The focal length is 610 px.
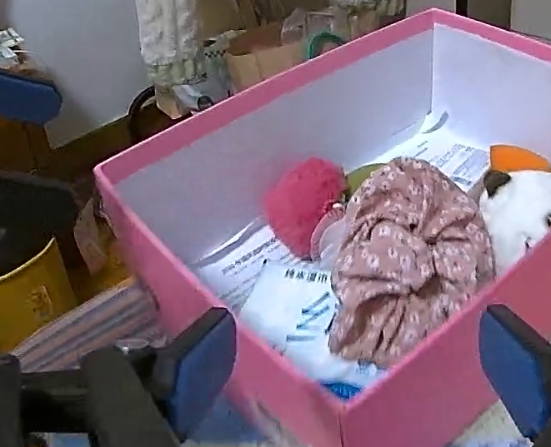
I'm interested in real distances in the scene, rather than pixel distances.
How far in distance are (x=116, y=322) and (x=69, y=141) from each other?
4.615 feet

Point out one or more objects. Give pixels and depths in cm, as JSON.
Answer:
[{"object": "pink strawberry plush", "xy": [303, 202], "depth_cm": 39.3}, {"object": "panda plush", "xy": [526, 205], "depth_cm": 32.0}, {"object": "pink box", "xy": [414, 413], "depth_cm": 23.8}]

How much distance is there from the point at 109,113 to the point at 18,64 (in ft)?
1.918

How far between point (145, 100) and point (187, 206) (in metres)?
1.421

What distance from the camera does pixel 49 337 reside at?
388 mm

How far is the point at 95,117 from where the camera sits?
5.546ft

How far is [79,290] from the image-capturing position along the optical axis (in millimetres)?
1327

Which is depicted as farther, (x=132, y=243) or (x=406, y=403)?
(x=132, y=243)

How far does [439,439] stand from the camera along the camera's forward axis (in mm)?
277

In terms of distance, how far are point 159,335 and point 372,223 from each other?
15.3 cm

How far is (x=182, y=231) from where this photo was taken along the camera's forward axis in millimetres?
388

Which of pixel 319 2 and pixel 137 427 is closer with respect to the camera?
pixel 137 427

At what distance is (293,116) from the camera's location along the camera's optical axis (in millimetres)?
401

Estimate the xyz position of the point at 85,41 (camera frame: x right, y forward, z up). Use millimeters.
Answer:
(-516, 1558, 474)

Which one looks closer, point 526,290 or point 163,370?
point 163,370

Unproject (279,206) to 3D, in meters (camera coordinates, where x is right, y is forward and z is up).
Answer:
(0.003, 0.401, 0.011)

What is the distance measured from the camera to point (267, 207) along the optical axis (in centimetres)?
41.4

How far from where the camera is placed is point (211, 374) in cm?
11.9
